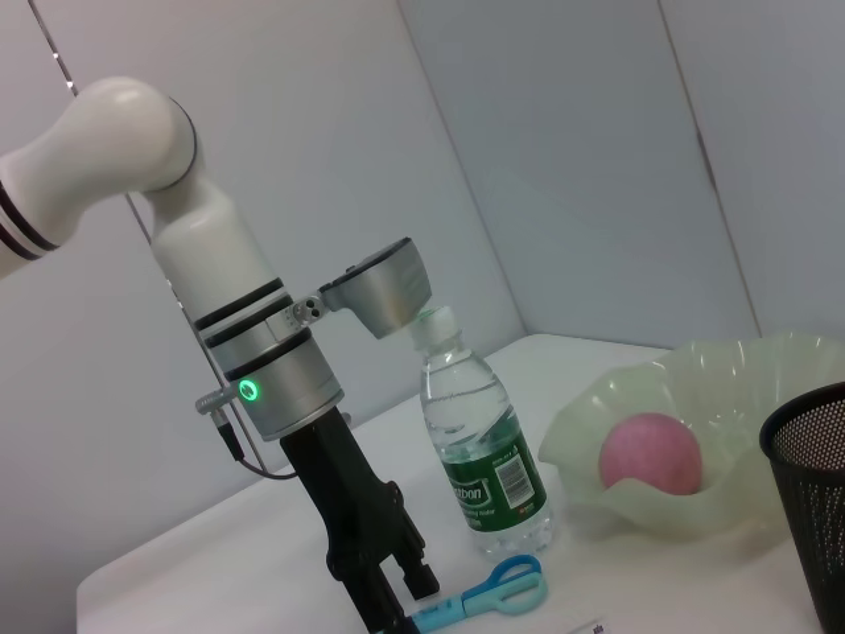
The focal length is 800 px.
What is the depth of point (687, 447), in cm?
51.8
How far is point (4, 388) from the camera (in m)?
0.80
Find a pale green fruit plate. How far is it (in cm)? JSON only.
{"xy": [722, 388], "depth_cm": 60.8}
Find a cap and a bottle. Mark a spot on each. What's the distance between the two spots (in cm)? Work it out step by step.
Cap: pixel (436, 324), depth ≈ 51.5 cm
Bottle: pixel (468, 410), depth ≈ 52.1 cm
Offset across the image ≈ 6.0 cm
Depth offset = 52.1 - 51.5 = 0.6 cm
Total distance = √(offset across the image² + depth offset²) = √(6.0² + 0.6²) = 6.0 cm
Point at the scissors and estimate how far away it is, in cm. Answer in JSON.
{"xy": [491, 595], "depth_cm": 50.5}
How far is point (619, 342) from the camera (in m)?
0.87
